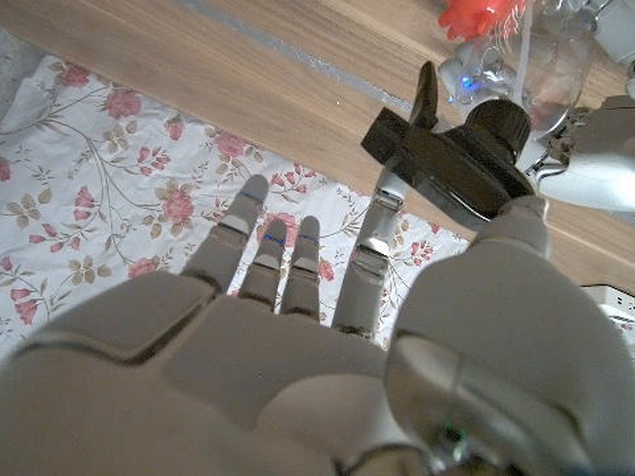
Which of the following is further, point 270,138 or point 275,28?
point 270,138

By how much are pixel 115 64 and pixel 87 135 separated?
0.131 meters

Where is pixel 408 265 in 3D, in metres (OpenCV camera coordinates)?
(0.202, 0.056, 0.641)

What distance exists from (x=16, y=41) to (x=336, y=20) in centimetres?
61.8

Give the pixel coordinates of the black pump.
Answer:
[451, 151]

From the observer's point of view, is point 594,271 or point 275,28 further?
point 594,271

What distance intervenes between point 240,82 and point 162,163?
0.237m

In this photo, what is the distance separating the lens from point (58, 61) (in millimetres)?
569

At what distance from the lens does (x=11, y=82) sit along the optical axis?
0.569 meters

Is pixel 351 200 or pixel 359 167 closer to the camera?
pixel 359 167

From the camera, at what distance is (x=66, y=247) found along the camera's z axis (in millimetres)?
529

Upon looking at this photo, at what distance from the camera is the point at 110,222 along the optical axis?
0.551 metres

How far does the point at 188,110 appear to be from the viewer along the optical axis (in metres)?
0.577

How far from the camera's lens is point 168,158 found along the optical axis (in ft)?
1.935

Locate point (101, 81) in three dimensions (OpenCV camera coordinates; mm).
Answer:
(-403, -270, 579)

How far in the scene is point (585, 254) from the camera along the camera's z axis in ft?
1.845

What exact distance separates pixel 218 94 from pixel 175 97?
110mm

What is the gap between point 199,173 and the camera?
597 mm
